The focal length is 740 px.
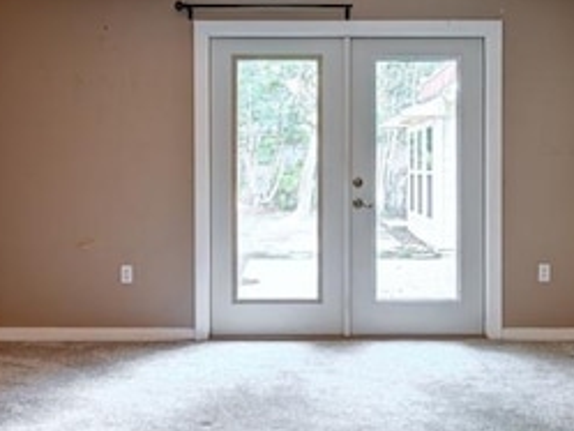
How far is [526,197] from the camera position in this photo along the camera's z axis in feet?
16.2

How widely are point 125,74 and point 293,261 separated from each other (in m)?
1.67

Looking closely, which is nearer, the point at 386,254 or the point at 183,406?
the point at 183,406

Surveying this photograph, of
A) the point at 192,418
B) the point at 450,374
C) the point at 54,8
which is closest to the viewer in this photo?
the point at 192,418

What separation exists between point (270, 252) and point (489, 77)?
73.0 inches

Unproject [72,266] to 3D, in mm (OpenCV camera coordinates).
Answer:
(-1425, 336, 4913)

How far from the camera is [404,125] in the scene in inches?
194

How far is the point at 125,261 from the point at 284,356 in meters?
1.26

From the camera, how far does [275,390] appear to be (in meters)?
3.79

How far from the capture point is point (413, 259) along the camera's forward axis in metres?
4.98

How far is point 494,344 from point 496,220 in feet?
2.66

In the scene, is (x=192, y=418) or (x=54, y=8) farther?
(x=54, y=8)

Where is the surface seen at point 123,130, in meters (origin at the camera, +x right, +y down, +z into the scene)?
(-1.08, -0.57, 4.89)

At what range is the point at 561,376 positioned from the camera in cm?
405

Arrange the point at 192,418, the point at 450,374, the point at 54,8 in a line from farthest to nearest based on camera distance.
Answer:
the point at 54,8 → the point at 450,374 → the point at 192,418

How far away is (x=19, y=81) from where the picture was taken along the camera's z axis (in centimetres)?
486

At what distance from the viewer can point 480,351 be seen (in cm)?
461

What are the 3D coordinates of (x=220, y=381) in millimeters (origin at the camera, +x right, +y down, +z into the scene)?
(-357, 885, 3963)

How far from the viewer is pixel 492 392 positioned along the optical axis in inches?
148

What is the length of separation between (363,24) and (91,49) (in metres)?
1.80

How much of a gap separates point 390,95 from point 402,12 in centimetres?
54

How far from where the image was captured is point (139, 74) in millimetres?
4873

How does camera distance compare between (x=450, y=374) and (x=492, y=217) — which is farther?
(x=492, y=217)
